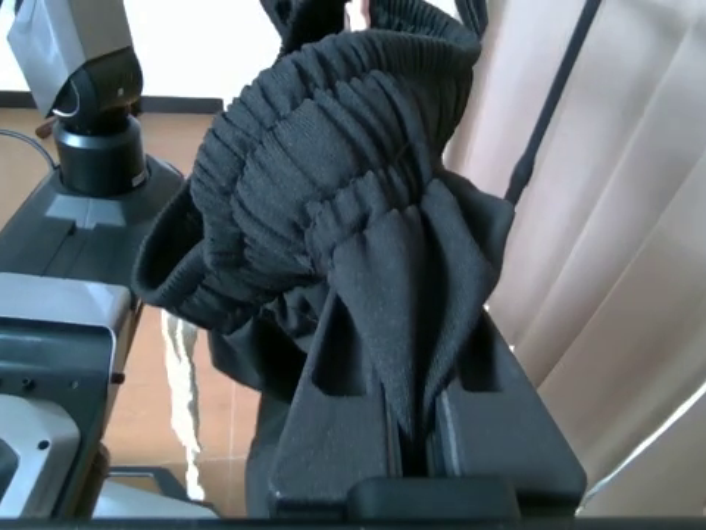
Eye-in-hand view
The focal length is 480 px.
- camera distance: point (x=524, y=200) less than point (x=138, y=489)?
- No.
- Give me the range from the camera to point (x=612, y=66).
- About 85.9 cm.
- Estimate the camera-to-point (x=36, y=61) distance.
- About 43.5 cm.
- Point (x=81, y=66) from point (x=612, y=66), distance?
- About 86.2 cm.
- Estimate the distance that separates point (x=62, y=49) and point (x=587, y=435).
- About 115.3 cm.
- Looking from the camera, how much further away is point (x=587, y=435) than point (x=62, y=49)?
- About 62.5 cm.
